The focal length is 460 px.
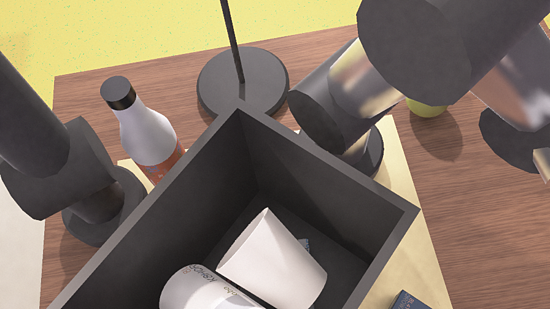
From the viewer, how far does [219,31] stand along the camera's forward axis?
168.8 cm

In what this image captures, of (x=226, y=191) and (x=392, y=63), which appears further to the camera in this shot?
(x=226, y=191)

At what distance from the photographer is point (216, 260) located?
59.3 cm

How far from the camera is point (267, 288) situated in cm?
42.7

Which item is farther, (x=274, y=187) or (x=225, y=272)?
(x=274, y=187)

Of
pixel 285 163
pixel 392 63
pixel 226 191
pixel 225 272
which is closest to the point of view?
pixel 392 63

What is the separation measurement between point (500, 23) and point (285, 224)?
400 millimetres

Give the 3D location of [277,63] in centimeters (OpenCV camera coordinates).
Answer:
(0.3, -14.1, 70.7)

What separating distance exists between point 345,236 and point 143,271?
0.233 meters

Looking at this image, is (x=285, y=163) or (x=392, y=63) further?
(x=285, y=163)

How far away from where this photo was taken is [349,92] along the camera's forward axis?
42.4 centimetres

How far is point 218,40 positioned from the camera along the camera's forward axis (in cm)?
166.9

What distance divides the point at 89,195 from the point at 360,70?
32.7cm

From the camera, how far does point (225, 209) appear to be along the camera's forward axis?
55.9 centimetres

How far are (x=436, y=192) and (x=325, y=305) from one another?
21.3 centimetres

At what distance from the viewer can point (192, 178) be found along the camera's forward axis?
17.21 inches

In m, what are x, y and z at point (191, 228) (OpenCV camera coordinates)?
(-0.092, 0.081, 0.501)

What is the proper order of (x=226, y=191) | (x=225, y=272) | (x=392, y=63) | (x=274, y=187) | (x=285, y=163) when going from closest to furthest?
1. (x=392, y=63)
2. (x=225, y=272)
3. (x=285, y=163)
4. (x=226, y=191)
5. (x=274, y=187)

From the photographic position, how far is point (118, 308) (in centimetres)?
45.4

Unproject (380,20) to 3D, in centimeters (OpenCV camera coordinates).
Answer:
(6.9, -8.7, 29.6)

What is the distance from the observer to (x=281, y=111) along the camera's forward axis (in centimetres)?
68.9

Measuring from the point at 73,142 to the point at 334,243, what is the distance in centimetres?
33.6

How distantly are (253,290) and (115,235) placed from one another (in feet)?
0.452
